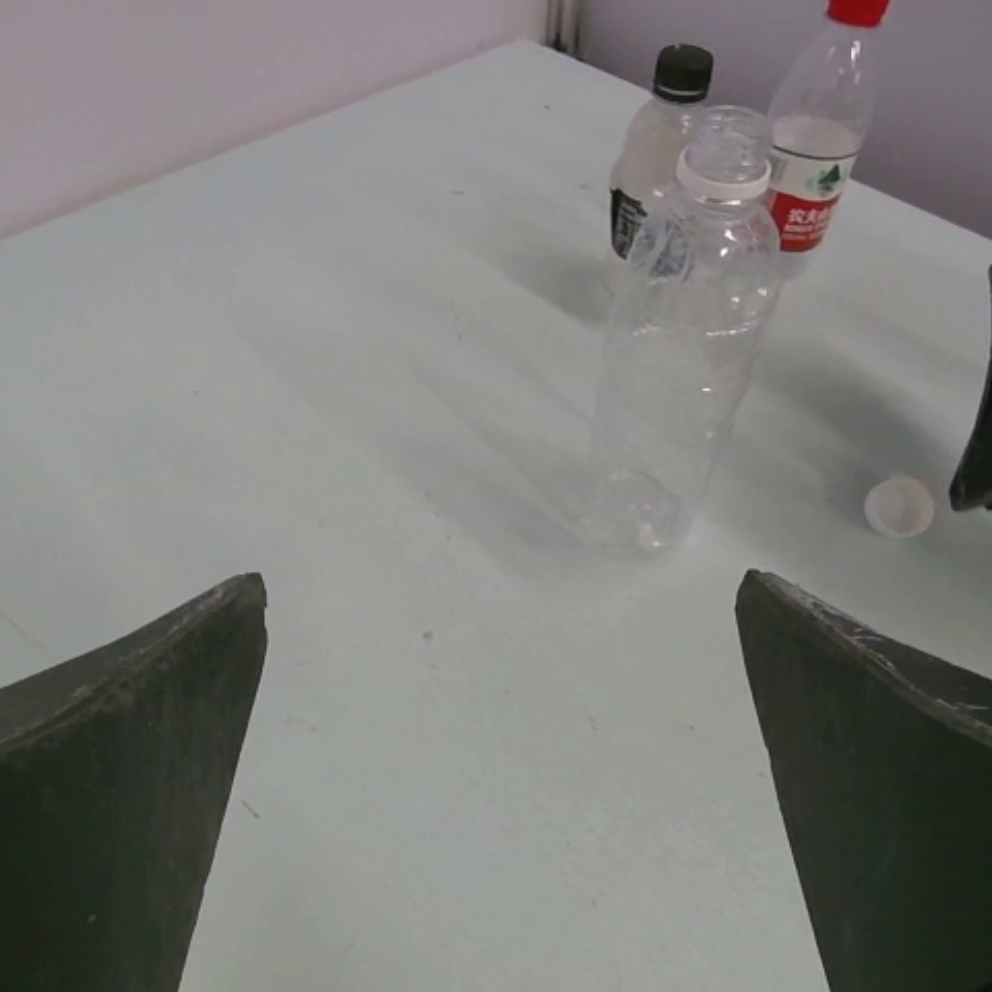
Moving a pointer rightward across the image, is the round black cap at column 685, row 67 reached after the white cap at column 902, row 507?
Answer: no
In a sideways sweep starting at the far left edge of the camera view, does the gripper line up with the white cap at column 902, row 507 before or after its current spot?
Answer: after
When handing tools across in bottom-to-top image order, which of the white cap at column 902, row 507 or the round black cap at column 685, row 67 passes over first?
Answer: the white cap
